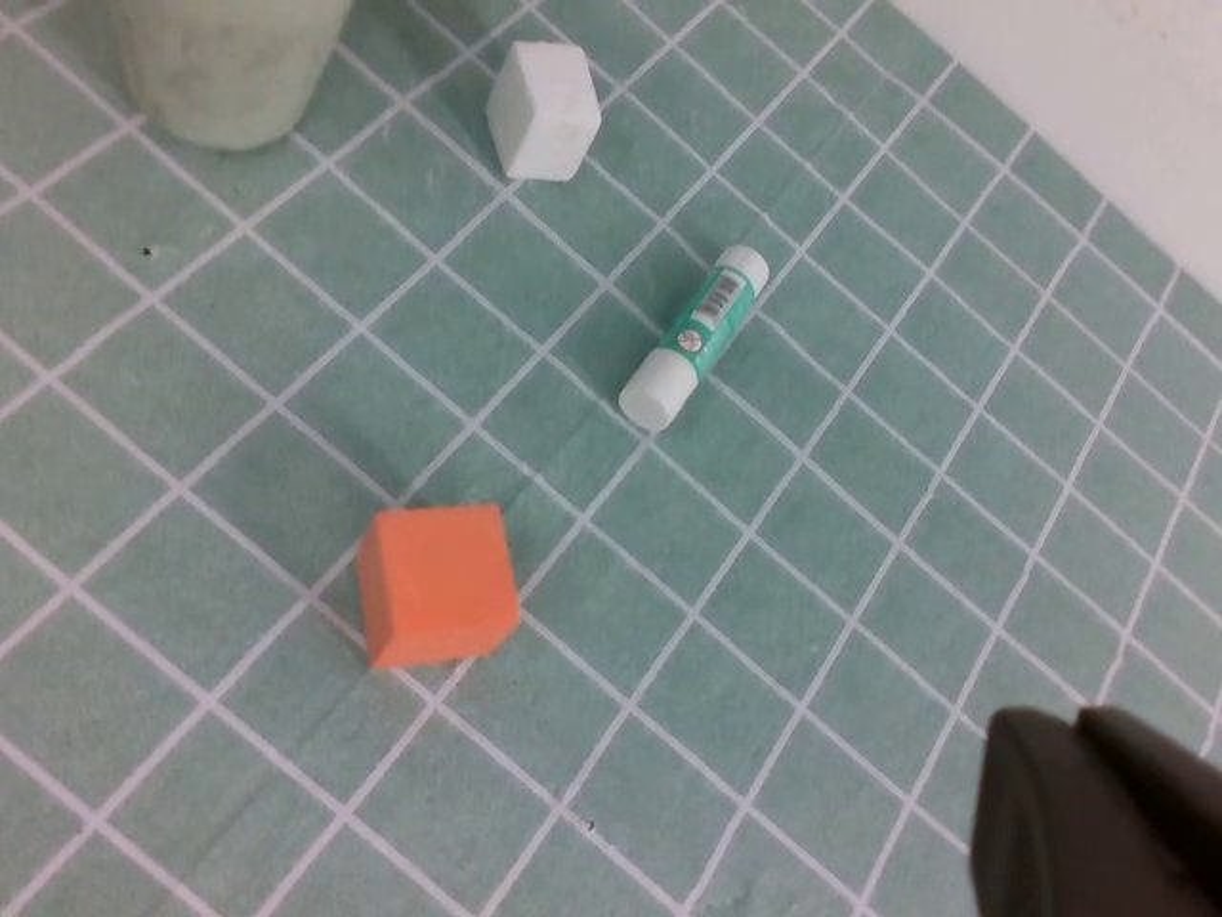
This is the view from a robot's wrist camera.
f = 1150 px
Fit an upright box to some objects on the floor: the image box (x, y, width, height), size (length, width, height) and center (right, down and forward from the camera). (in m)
orange cube: [357, 504, 162, 165]; [0.038, 0.038, 0.038]; [-0.053, 0.039, 0.329] m
green glue stick: [619, 246, 150, 186]; [0.081, 0.021, 0.020]; [0.029, -0.042, 0.415] m
white block: [487, 42, 114, 139]; [0.034, 0.028, 0.037]; [-0.026, -0.121, 0.414] m

